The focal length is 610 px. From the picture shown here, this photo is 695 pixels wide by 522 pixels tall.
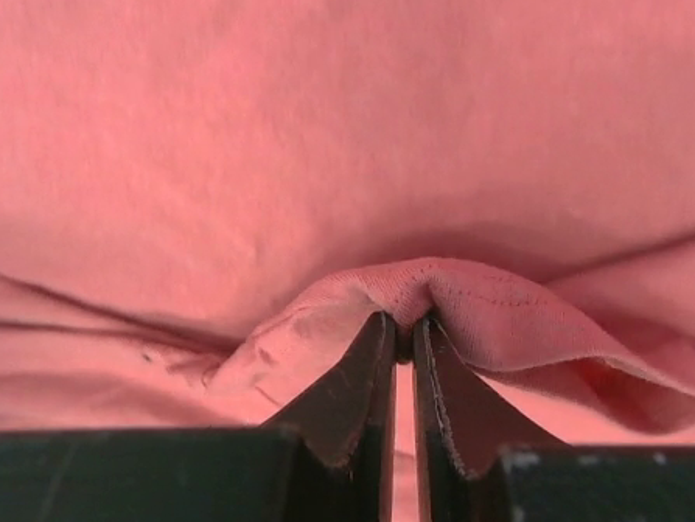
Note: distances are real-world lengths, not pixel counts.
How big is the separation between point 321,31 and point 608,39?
0.202 ft

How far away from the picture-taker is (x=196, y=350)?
8.07 inches

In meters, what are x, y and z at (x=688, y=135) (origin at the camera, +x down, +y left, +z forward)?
(-0.028, -0.075, 0.127)

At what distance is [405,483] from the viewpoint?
22.8 centimetres

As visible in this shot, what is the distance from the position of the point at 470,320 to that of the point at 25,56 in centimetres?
12.8

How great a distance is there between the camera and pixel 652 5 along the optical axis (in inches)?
4.49

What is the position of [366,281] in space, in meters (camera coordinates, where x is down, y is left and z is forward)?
(0.005, -0.005, 0.151)

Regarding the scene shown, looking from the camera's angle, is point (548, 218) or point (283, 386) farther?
point (283, 386)

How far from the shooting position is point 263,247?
0.177m

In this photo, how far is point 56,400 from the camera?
219mm

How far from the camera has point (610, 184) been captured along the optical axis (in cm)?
13.8

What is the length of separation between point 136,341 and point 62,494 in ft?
0.590

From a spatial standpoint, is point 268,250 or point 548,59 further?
point 268,250

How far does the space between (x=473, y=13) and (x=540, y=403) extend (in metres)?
0.103

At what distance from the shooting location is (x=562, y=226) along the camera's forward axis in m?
0.148

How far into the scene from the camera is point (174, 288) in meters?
0.195

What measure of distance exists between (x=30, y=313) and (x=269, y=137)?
0.363 feet

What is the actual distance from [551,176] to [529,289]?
0.029 metres

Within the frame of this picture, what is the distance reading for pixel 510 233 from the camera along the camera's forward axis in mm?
153

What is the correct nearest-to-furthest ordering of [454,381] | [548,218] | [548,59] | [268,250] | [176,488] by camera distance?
[176,488], [454,381], [548,59], [548,218], [268,250]

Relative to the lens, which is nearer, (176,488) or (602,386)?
(176,488)

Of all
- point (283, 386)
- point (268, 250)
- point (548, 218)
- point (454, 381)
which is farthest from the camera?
point (283, 386)

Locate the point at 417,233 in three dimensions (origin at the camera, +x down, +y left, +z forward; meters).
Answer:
(-0.007, -0.019, 0.161)
